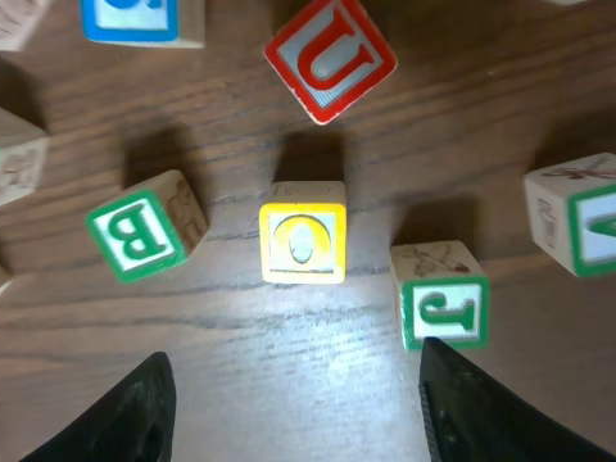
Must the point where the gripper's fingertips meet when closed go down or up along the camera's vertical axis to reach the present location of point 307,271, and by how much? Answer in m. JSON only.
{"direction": "up", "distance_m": 0.020}

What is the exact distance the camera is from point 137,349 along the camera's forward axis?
0.202 m

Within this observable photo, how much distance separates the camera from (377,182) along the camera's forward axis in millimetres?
167

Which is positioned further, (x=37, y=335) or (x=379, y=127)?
(x=37, y=335)

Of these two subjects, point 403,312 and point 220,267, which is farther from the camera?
point 220,267

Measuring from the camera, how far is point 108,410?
0.067 meters

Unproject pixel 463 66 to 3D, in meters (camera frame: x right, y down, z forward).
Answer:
(0.055, -0.059, 0.150)

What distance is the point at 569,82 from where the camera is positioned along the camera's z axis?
15.1 cm

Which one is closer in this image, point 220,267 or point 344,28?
point 344,28

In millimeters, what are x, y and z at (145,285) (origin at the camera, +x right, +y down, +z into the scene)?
(-75, 25, 189)

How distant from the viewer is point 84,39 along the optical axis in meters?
0.152

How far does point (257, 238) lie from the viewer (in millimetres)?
178

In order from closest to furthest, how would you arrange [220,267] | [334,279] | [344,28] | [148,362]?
[148,362] → [344,28] → [334,279] → [220,267]

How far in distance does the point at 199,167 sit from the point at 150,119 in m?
0.027

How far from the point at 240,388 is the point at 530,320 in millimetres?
138

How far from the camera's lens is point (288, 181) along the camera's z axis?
6.60 inches

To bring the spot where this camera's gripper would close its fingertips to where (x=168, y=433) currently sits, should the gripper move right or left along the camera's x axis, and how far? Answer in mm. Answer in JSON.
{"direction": "left", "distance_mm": 24}

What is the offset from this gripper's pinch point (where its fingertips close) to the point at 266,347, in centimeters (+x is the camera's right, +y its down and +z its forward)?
(-1.4, 2.1, 10.3)

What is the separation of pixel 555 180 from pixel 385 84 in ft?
0.221

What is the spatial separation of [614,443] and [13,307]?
299 millimetres

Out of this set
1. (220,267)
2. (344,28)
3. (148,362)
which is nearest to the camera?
(148,362)

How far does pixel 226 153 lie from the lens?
0.543ft

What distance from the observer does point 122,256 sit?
0.492 ft

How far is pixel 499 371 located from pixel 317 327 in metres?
0.086

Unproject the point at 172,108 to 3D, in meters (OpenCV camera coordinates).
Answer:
(-0.053, -0.048, 0.160)

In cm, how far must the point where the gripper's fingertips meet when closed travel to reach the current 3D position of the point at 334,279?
5.9

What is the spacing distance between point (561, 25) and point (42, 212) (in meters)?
0.216
